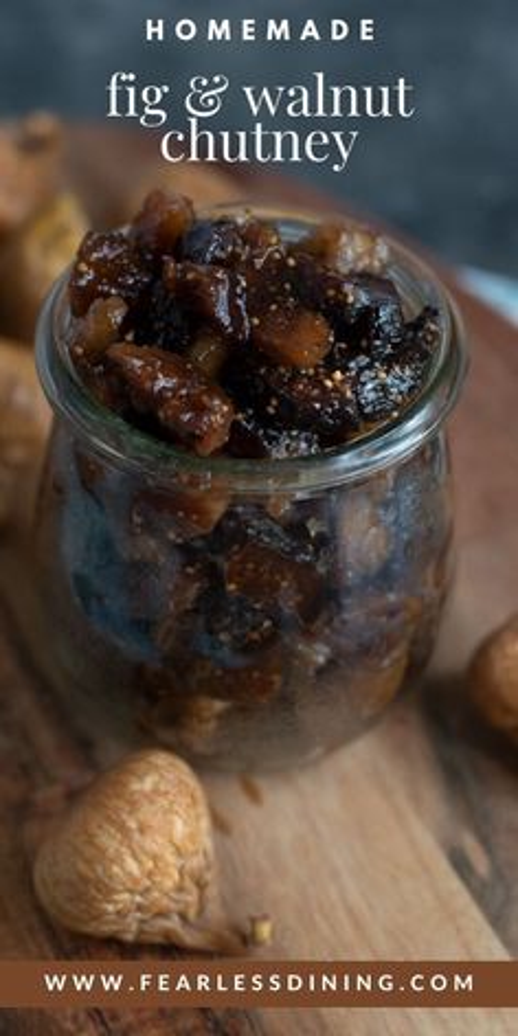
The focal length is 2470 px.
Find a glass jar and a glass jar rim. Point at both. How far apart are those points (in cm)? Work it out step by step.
Glass jar: at (246, 565), depth ≈ 40.5 cm
Glass jar rim: at (286, 468), depth ≈ 39.7 cm
Gap in the image plane ≈ 1.7 cm
Depth gap = 40.5 − 39.7 = 0.8 cm
Distance = √(gap in the image plane² + depth gap²) = √(1.7² + 0.8²) = 1.9 cm
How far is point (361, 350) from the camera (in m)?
0.41
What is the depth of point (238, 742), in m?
0.44
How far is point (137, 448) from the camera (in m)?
0.40
